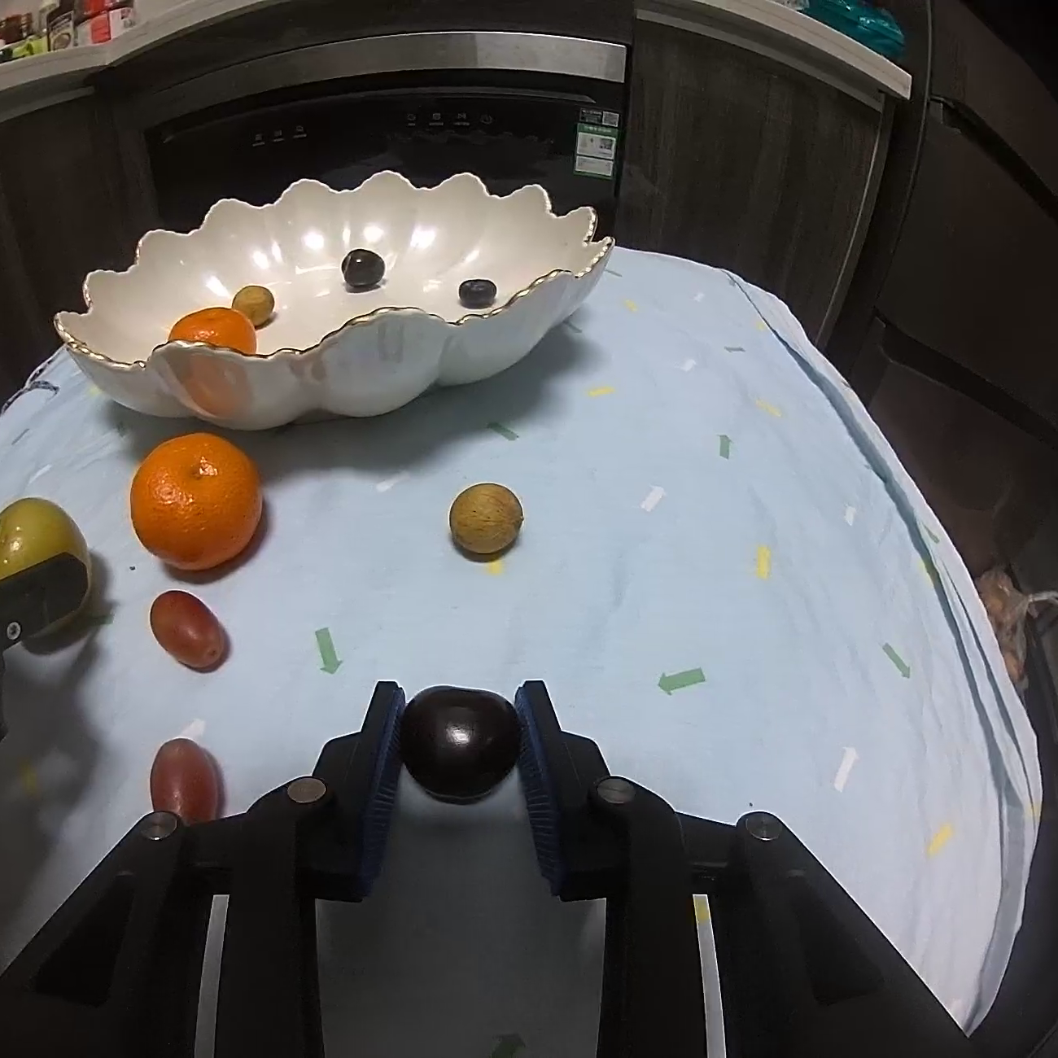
Which way should the camera pan to bring the pale blue cloth near (x=737, y=530) to the middle of the frame: left or right?
A: left
B: right

B: right

Suppose the picture is mirrored left-to-right. Is the small tan round fruit near (x=485, y=519) then to the right or left of the loose orange near (x=196, y=501)?
A: left
B: right

A: left

To widen the gap between the dark plum and the loose orange near (x=196, y=501) by moving only the dark plum, should it be shoved right or left in the image?
A: left
B: right

B: right

